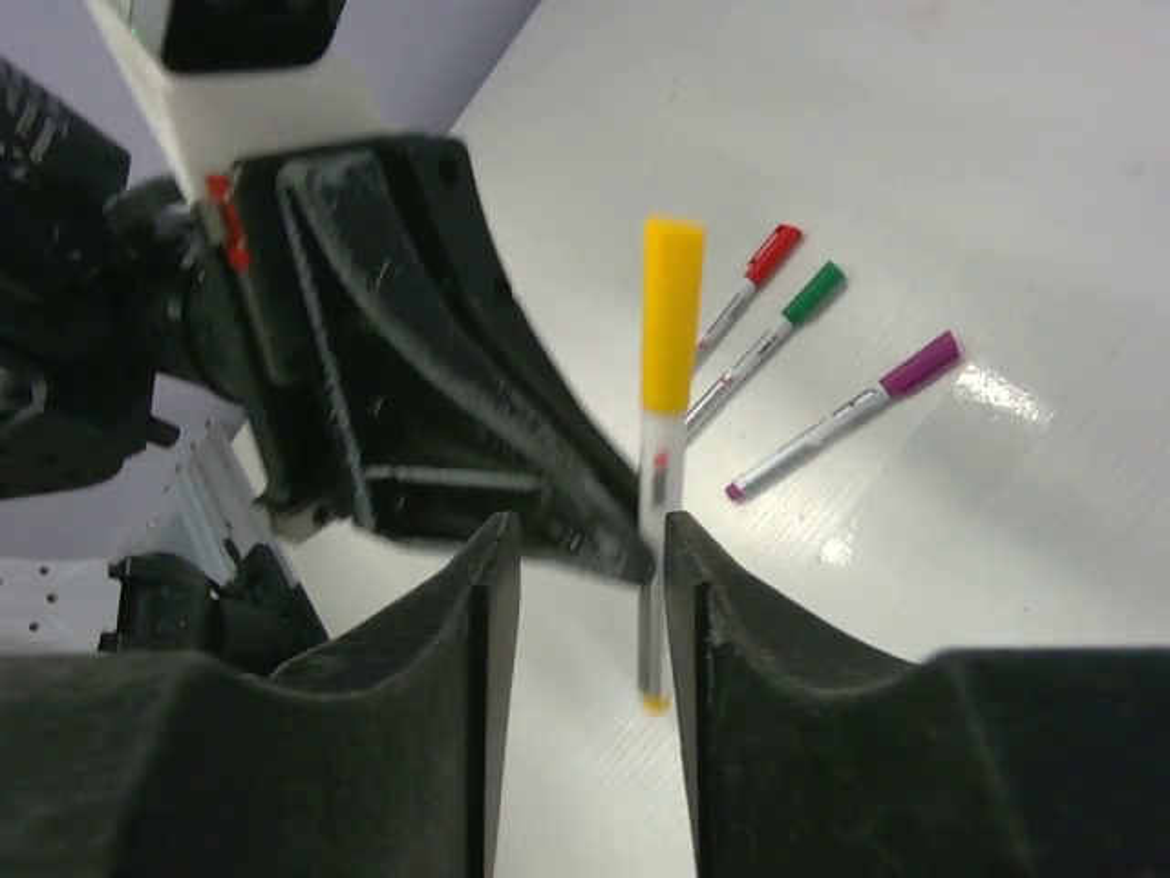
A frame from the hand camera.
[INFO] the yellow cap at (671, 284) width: 1.1cm
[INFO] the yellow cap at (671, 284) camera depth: 14.2cm
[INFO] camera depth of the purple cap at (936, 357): 36.0cm
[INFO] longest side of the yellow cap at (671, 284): 4.0cm
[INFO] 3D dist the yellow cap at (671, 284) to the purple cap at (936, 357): 26.9cm
